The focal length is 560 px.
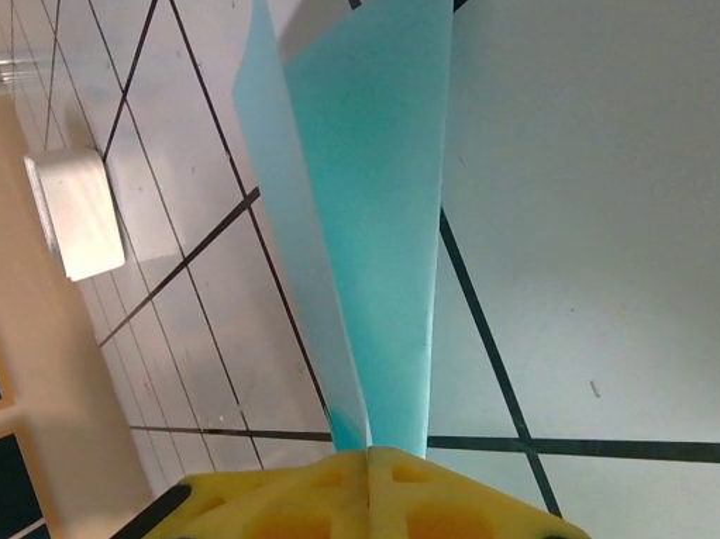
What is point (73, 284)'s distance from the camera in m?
0.695

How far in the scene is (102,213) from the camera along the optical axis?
383 millimetres

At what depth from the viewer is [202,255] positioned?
28.1 cm

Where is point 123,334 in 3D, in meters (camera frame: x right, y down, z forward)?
(-0.217, 0.059, 0.505)

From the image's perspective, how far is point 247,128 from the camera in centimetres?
20.1

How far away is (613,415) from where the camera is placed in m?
0.114

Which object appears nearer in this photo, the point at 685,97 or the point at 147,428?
the point at 685,97

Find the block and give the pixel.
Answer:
(81, 213)

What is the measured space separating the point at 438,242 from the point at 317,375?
94 millimetres

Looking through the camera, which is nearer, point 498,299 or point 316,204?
point 498,299

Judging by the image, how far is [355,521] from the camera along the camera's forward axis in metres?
0.067

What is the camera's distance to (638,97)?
93mm

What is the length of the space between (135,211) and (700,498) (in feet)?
1.103

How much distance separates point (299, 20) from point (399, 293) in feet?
0.276

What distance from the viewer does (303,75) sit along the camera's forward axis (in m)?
0.163

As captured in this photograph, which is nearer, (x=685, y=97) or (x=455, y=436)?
(x=685, y=97)

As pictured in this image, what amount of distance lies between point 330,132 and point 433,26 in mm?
48

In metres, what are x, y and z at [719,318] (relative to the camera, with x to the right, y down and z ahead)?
(0.060, 0.008, 0.093)
